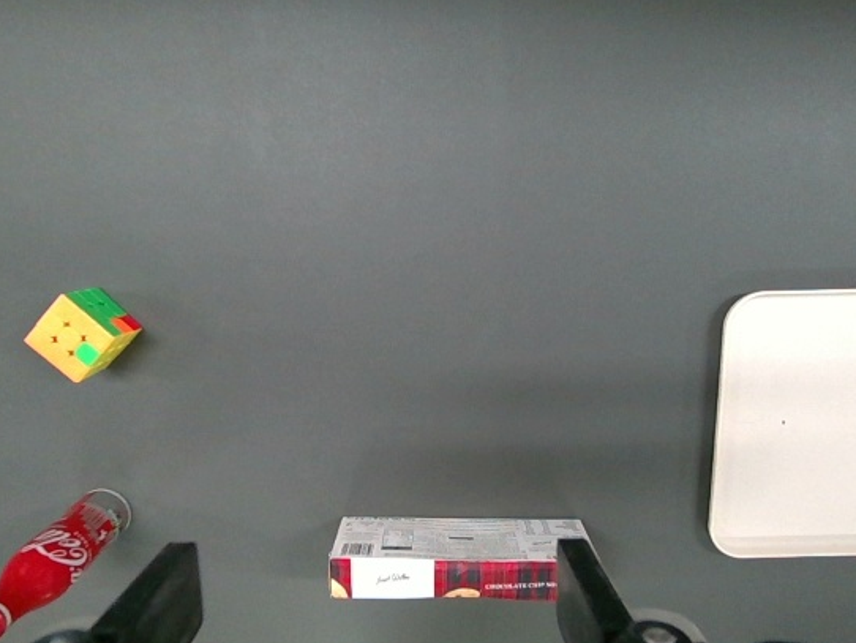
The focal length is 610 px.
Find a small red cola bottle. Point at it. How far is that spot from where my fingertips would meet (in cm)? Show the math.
Where the fingertips would meet: at (373, 542), depth ≈ 16.3 cm
Small red cola bottle: at (37, 566), depth ≈ 48.1 cm
Ahead = object depth − fingertip depth = 48.1 − 16.3 = 31.8 cm
Right of the fingertips ≈ -29.0 cm
Down from the fingertips ≈ 12.2 cm
Distance = √(ahead² + right² + down²) = √(31.8² + (-29.0)² + 12.2²) = 44.7 cm
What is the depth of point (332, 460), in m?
0.59
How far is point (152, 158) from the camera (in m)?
0.54
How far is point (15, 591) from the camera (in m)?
0.47
